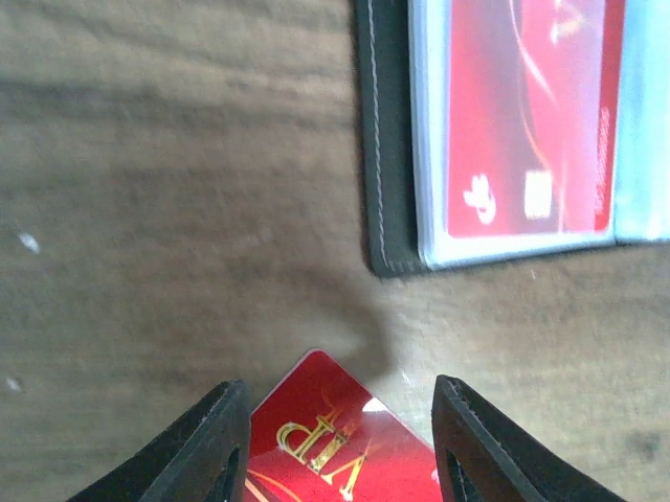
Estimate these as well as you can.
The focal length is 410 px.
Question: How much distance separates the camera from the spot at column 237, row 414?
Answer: Roughly 8.2cm

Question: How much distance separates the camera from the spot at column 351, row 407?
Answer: Roughly 10.6cm

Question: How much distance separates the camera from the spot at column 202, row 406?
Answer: Roughly 7.6cm

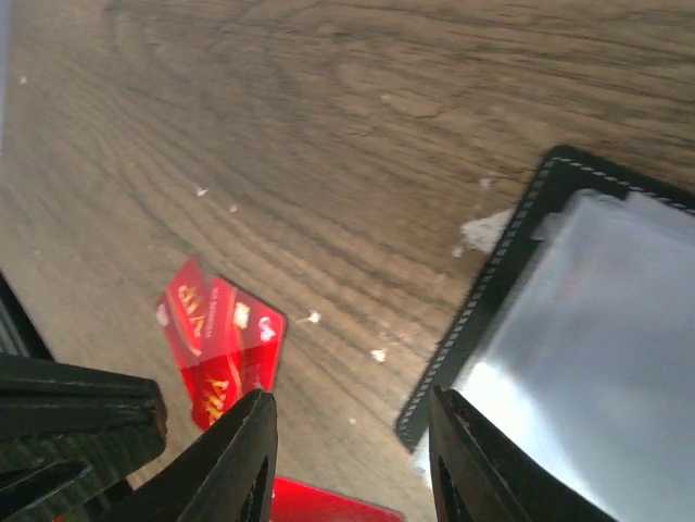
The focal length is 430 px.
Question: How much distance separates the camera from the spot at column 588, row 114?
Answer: Roughly 10.9cm

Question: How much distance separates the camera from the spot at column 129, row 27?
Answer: Roughly 25.5cm

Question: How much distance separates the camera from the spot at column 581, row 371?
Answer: Roughly 10.3cm

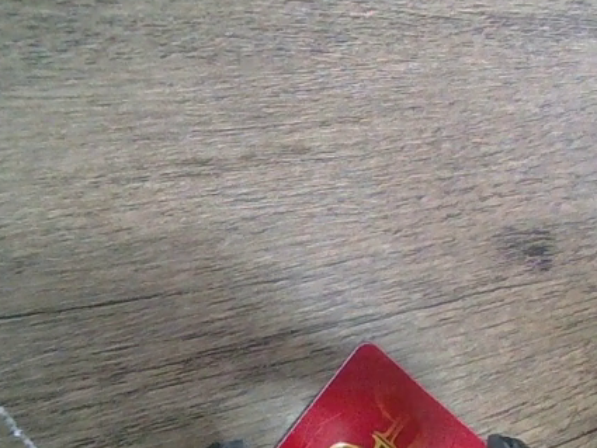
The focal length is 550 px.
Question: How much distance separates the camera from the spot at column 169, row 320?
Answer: Roughly 9.6cm

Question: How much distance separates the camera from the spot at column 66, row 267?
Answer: Roughly 9.2cm

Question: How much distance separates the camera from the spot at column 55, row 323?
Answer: Roughly 9.1cm

